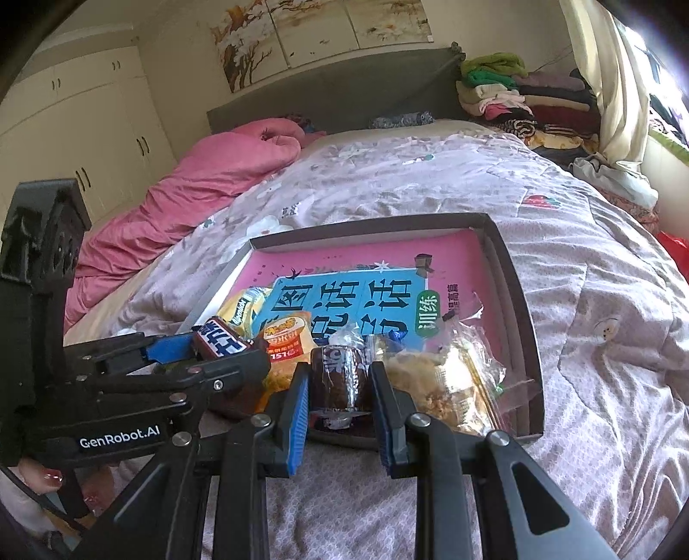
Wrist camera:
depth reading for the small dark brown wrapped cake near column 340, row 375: 10.5 cm
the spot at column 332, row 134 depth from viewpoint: 170.7 cm
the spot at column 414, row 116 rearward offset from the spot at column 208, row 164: 69.1 cm
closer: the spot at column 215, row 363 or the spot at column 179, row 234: the spot at column 215, row 363
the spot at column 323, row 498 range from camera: 12.5 cm
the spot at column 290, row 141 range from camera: 100.1 cm
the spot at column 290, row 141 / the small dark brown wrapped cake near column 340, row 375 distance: 117.9 cm
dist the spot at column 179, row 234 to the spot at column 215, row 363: 68.7 cm
